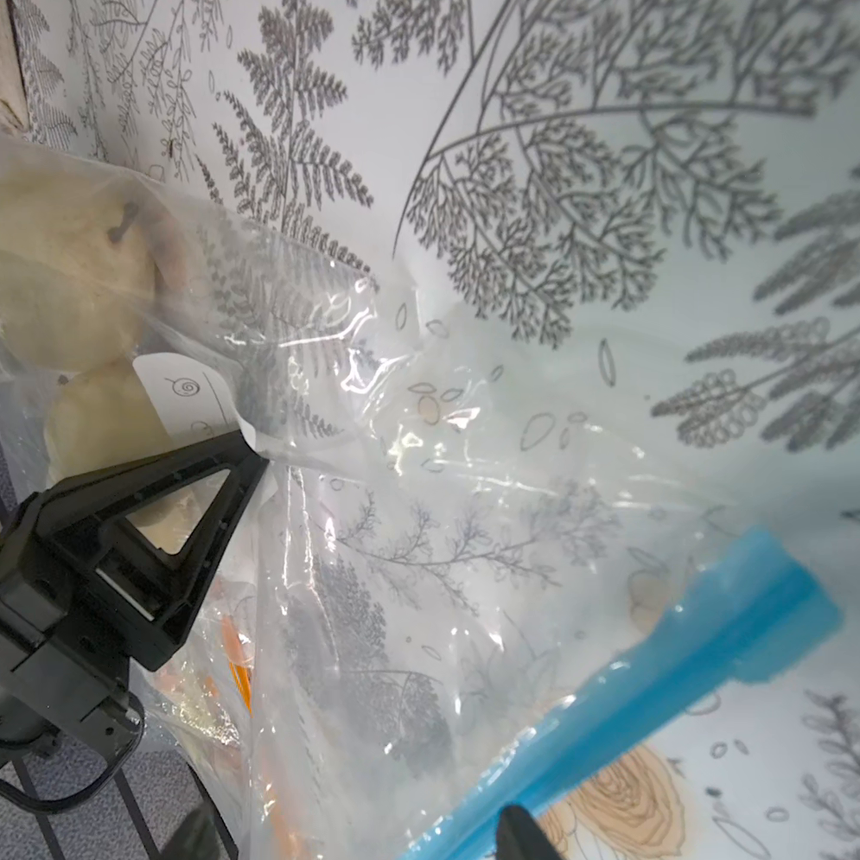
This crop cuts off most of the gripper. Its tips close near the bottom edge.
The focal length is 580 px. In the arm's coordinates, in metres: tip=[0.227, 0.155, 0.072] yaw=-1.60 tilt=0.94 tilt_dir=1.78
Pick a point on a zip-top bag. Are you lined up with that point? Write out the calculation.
Zip-top bag: at (454, 614)
Where the gripper would land, going straight down: (597, 639)
Offset right in the picture ≈ -0.040 m
Offset up in the picture ≈ -0.027 m, after correcting for the viewing angle (in raw pixels, the point is above the landing spot)
Picture right, in the arm's axes = (cos(yaw), sin(yaw)) = (cos(-1.60), sin(-1.60)) = (-0.029, -1.000)
Picture up, in the arm's axes = (-sin(yaw), cos(yaw)) = (1.000, -0.029)
Move = offset right · picture right + offset up · picture up = -0.040 · (-0.029, -1.000) + (-0.027) · (1.000, -0.029) = (-0.026, 0.041) m
Goal = tip + move = (0.227, 0.155) + (-0.026, 0.041) = (0.201, 0.196) m
Length of the move = √((-0.026)² + 0.041²) = 0.049 m
Lined up (within 0.02 m)? 0.049 ≥ 0.02, so no
